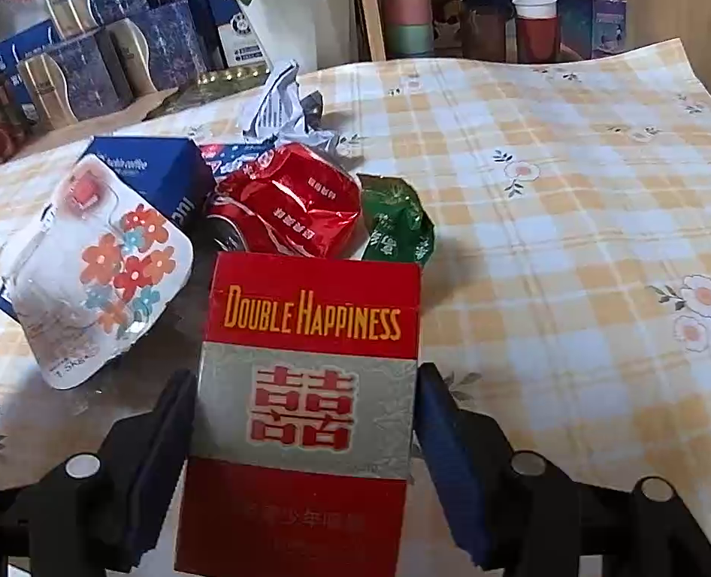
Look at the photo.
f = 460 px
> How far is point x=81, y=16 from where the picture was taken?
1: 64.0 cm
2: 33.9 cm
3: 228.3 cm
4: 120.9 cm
1
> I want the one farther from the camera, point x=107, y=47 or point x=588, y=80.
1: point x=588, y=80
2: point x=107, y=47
2
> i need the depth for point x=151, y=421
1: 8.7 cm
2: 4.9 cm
1
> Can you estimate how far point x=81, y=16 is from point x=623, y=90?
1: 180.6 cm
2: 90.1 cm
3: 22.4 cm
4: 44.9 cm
2
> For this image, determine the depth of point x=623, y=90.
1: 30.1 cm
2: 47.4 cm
2
